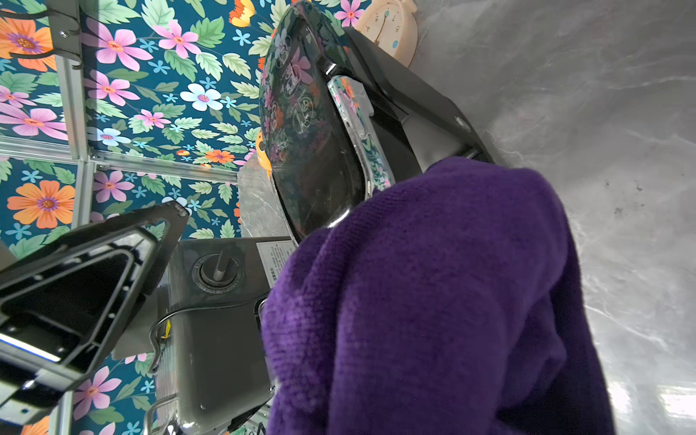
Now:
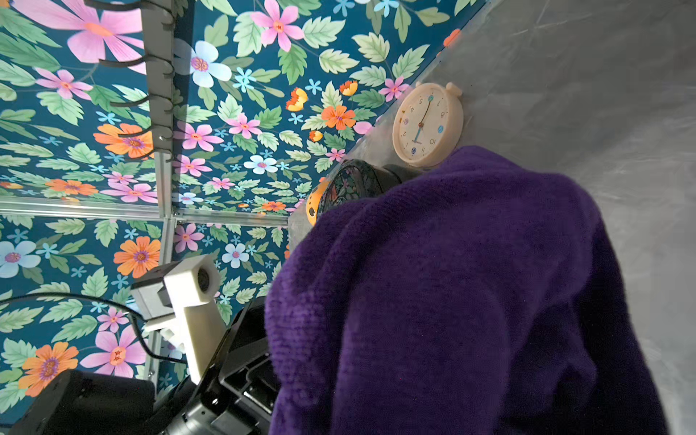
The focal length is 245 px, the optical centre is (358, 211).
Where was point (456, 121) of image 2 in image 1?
[410, 38]
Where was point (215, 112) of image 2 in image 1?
[139, 13]
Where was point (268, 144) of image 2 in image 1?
[210, 69]
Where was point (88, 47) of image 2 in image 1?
out of view
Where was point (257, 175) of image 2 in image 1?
[198, 113]
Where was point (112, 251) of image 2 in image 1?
[5, 195]
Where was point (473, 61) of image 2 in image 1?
out of view
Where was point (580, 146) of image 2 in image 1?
[518, 47]
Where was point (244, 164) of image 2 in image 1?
[180, 95]
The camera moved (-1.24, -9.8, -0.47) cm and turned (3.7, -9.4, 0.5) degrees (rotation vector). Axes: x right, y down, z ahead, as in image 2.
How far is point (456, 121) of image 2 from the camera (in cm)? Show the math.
Match in image 1: (410, 38)
Lens distortion: small, but non-square pixels can throw off triangulation
Estimated depth ~ 37.7 cm
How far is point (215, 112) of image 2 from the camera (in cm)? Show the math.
Match in image 1: (139, 13)
Lens distortion: small, but non-square pixels can throw off triangulation
Estimated depth ~ 50.4 cm
